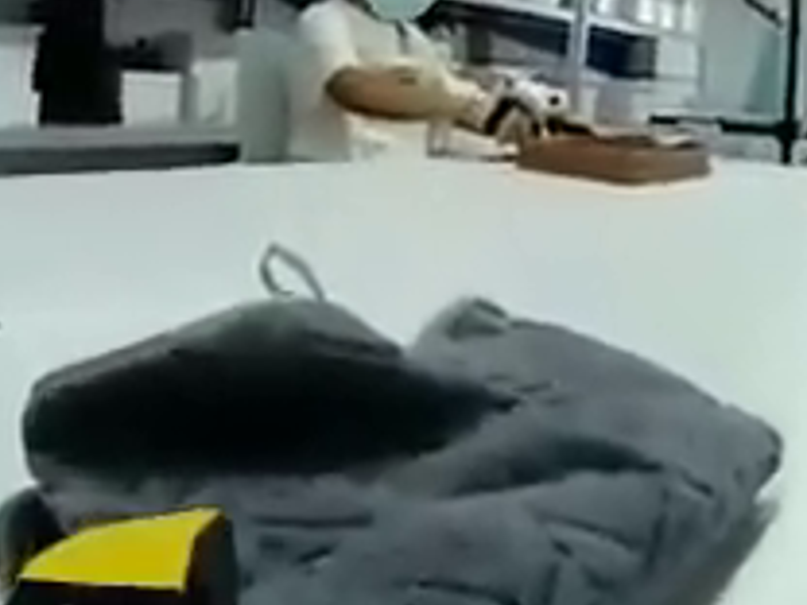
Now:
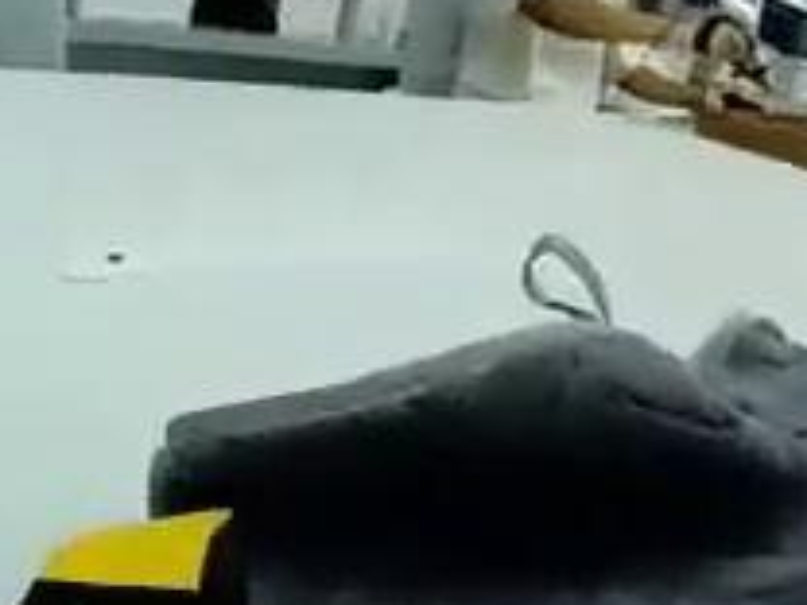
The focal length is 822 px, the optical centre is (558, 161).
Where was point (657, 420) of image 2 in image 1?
[343, 356]
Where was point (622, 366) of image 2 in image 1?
[315, 319]
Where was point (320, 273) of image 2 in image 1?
[157, 320]
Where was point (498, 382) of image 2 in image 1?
[228, 334]
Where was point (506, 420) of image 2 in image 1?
[234, 359]
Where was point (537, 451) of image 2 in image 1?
[260, 381]
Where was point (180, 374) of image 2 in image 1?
hidden
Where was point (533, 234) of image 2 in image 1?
[341, 272]
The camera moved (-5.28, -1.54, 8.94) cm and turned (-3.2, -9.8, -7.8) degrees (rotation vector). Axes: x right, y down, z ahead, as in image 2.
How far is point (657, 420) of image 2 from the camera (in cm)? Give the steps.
In image 1: (343, 356)
Lens distortion: too large to triangulate
Depth ≈ 17.1 cm
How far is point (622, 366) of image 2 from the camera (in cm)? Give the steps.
In image 1: (315, 319)
Lens distortion: too large to triangulate
Depth ≈ 17.4 cm
